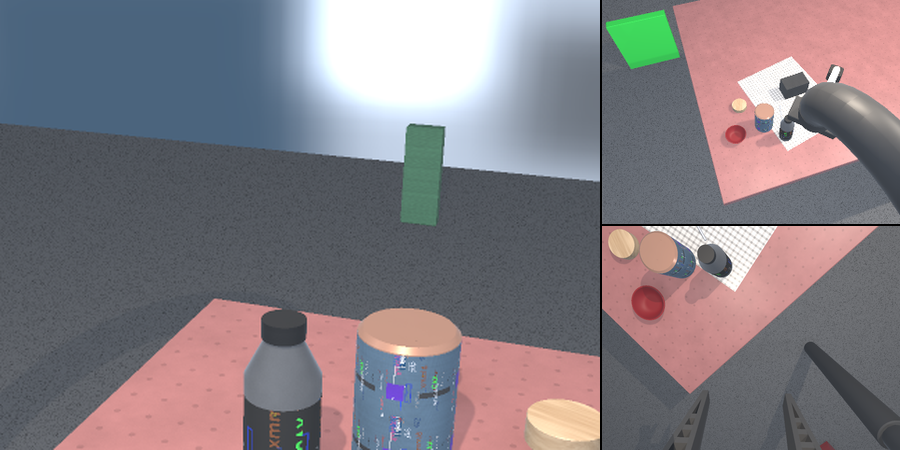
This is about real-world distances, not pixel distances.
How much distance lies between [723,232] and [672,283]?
0.561 ft

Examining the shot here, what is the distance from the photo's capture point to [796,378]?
4.726ft

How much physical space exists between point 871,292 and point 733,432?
1.462 m

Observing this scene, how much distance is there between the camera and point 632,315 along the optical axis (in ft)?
1.627

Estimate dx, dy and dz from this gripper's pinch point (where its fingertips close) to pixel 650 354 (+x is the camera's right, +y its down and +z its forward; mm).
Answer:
(-267, 3, 388)

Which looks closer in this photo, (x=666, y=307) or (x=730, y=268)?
(x=730, y=268)

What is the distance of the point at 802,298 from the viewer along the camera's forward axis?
1.317 metres

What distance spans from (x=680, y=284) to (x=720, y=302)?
0.110 m

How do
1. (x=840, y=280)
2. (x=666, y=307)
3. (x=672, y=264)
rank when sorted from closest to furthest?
(x=672, y=264) < (x=666, y=307) < (x=840, y=280)

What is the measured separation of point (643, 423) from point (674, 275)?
1.632m

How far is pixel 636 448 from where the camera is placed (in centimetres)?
165.1

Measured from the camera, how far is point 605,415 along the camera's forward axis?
1.598 meters

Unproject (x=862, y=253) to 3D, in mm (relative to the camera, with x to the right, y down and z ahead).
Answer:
(721, -546, 1238)

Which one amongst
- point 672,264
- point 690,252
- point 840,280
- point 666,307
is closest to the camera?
point 672,264

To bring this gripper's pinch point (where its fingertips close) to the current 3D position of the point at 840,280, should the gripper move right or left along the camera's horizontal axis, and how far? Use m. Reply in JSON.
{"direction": "right", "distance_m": 0.602}

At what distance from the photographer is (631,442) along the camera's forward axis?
164.2cm

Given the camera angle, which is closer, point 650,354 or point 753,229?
point 753,229

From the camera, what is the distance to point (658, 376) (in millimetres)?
1497

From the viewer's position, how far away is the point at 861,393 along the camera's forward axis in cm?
64.5

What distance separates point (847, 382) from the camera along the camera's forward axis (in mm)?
737

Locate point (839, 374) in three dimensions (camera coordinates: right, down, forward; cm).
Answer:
(37.4, 15.5, 81.2)

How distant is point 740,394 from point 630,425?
980 millimetres

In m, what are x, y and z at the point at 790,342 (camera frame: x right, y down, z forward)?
(0.285, 0.035, 1.386)

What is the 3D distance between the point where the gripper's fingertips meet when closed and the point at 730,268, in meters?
0.373

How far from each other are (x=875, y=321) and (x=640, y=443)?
6.868ft
